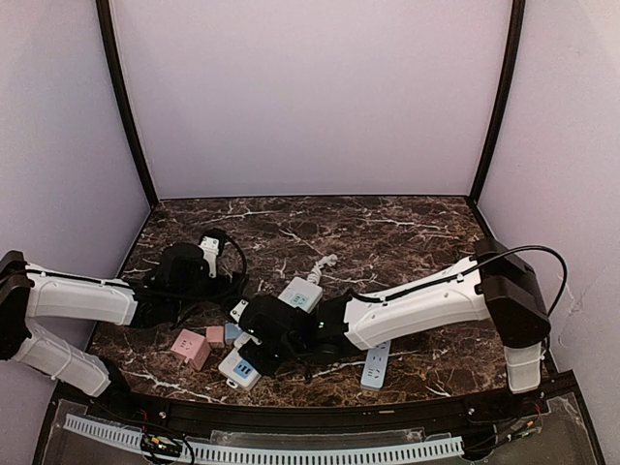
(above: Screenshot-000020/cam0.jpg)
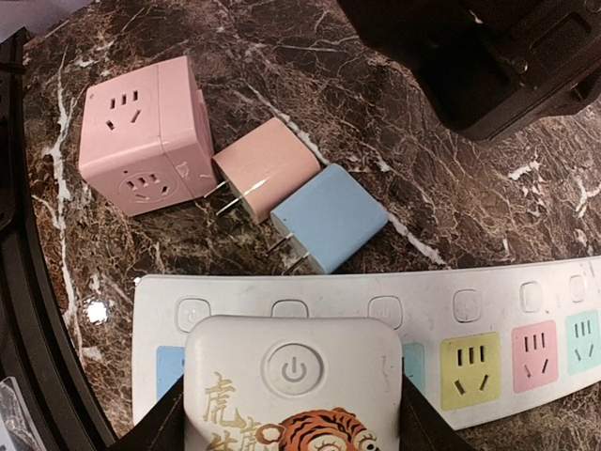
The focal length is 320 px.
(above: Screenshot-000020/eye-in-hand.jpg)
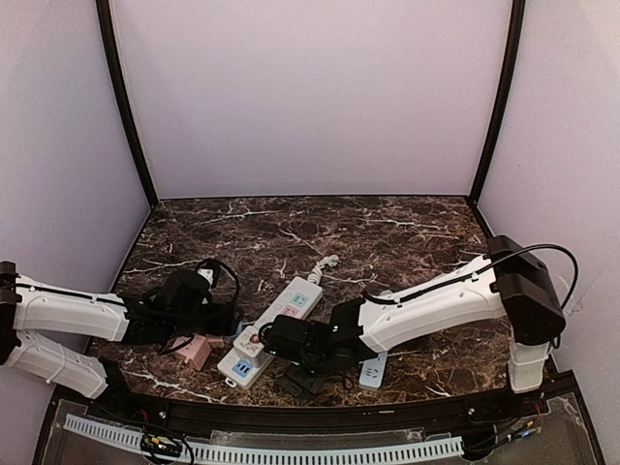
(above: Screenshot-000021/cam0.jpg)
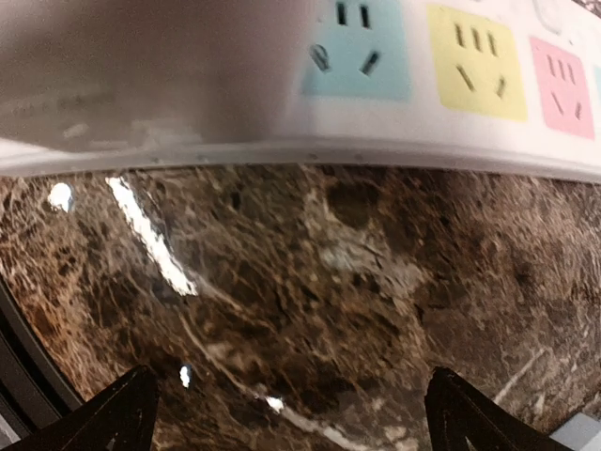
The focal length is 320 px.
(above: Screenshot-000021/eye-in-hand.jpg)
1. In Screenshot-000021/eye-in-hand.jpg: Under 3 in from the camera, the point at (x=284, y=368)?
no
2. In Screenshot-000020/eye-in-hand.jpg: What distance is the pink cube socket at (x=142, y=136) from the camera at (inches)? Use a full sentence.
The z-distance from the camera to the pink cube socket at (x=142, y=136) is 4.8 in.
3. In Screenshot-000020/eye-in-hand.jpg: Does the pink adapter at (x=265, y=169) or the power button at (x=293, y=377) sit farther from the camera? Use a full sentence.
Measured from the camera, the farther of the pink adapter at (x=265, y=169) and the power button at (x=293, y=377) is the pink adapter.
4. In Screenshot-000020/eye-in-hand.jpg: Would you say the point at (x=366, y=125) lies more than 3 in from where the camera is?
yes
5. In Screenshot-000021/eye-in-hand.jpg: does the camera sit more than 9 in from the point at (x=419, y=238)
no
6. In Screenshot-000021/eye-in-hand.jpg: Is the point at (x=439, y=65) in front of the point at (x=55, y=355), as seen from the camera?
yes
